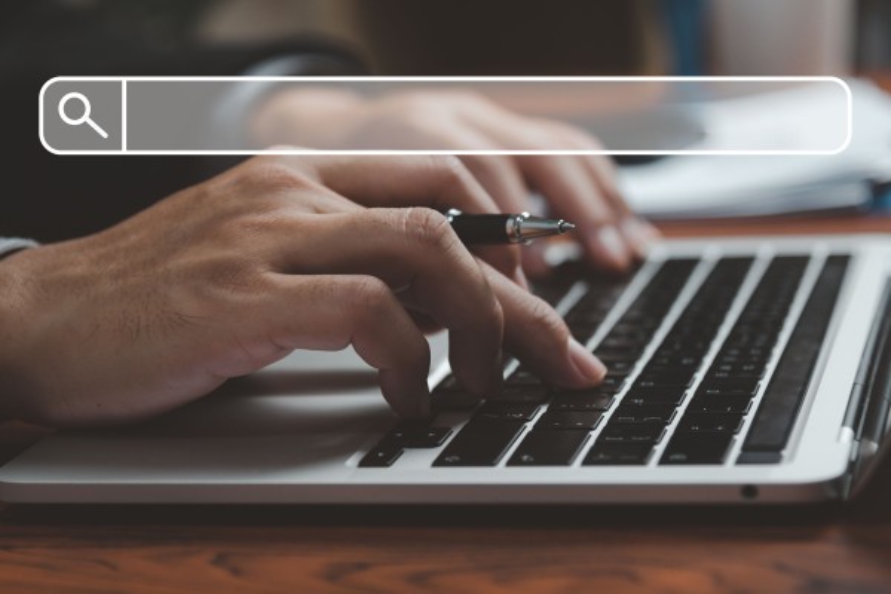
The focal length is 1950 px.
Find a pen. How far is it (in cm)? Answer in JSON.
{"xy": [504, 227], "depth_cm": 63.5}
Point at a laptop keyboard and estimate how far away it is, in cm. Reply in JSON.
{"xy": [649, 376], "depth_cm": 62.8}
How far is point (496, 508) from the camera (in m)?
0.555
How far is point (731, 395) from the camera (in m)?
0.596
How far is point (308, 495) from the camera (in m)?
0.559
